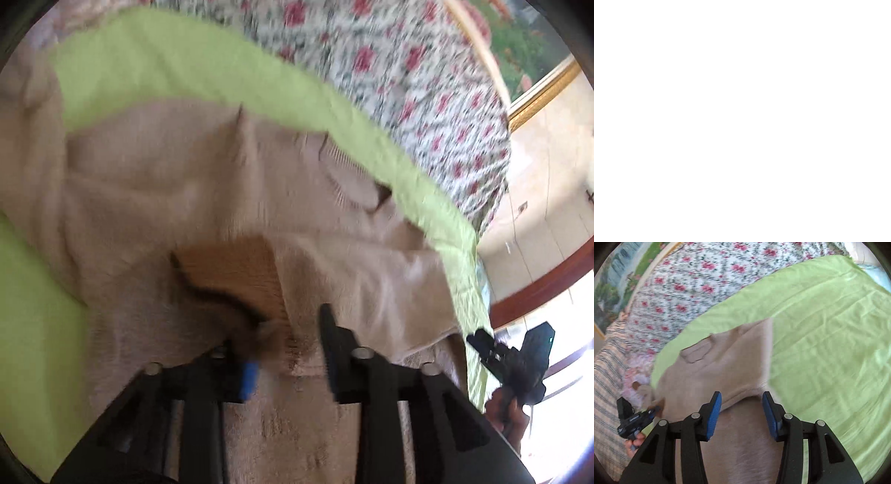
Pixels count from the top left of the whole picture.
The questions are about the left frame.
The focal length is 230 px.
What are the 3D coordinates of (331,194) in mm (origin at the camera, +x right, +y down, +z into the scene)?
(41, -63, 251)

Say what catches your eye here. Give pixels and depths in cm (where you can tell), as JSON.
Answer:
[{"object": "wood-framed window", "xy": [549, 298]}, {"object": "beige knit sweater", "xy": [156, 178], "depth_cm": 12.9}, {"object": "framed painting", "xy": [527, 55]}, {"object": "lime-green sheet", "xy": [156, 70]}]

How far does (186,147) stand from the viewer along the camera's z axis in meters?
0.15

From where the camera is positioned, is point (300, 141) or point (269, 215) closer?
point (269, 215)

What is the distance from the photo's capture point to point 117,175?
0.11 metres

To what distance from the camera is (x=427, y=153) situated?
0.48 metres

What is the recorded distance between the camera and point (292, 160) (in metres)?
0.23

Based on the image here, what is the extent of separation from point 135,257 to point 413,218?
1.501 ft

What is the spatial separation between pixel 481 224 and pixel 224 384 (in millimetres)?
1077

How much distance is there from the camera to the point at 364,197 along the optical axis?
12.16 inches

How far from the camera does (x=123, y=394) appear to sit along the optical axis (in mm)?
49

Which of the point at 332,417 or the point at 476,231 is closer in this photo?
the point at 332,417

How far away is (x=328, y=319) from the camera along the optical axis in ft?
0.34

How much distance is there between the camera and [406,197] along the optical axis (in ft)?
1.36

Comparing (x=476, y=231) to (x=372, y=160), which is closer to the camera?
(x=372, y=160)

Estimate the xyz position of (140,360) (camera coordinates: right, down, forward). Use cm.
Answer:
(-7.6, 5.5, 8.4)

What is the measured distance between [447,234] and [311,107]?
513 millimetres

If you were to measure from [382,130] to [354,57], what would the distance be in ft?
0.55
